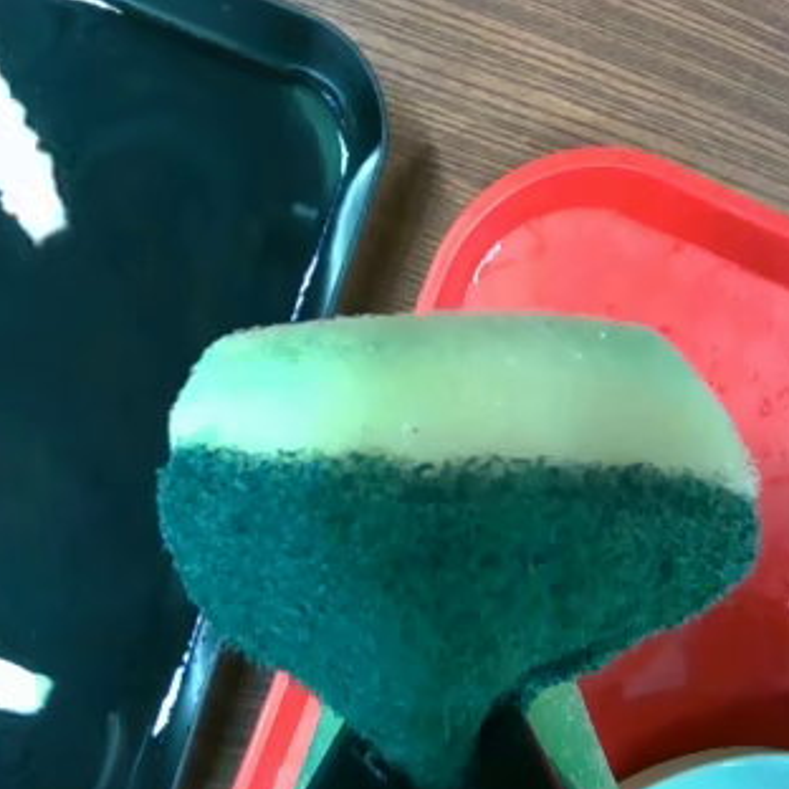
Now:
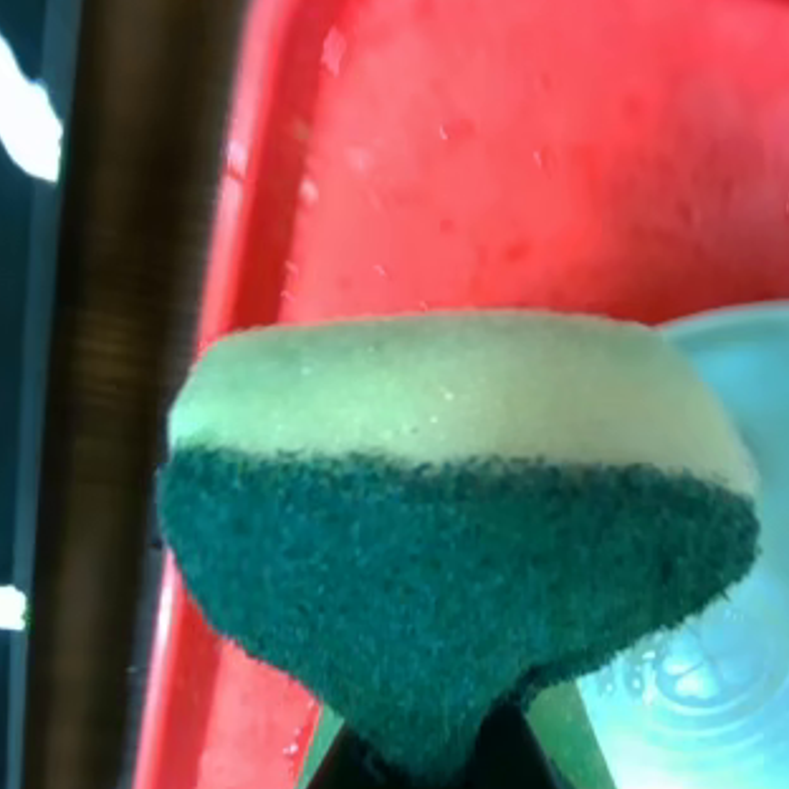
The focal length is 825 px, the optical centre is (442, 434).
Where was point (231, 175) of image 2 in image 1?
hidden
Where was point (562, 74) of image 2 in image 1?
[622, 305]
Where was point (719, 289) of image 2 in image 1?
hidden
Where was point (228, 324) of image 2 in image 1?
hidden
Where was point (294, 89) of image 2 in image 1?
[447, 294]
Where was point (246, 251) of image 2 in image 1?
hidden
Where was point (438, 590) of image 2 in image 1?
moved
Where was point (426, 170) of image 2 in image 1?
hidden
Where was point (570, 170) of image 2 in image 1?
hidden
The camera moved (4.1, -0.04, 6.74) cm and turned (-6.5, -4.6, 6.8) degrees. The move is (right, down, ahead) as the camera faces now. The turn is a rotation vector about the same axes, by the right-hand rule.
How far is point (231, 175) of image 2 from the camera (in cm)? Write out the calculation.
In image 1: hidden, so can't triangulate
Estimated depth ≈ 15.9 cm
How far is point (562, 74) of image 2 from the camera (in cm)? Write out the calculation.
In image 1: (622, 305)
Lens distortion: small
Without the rotation = (622, 305) rotated by (6.5, 4.6, -6.8) degrees = (675, 178)
Parallax in x = 675 − 562 = 113 px
Pixels from centre = 675 − 442 = 233 px
Depth = (focal length × move right − pixels from centre × move ahead) ÷ parallax = (825 × 4.1 − 233 × 6.74) ÷ 113 = (3382.5 − 1570.42) ÷ 113 = 1812.08 ÷ 113 = 16.0 cm
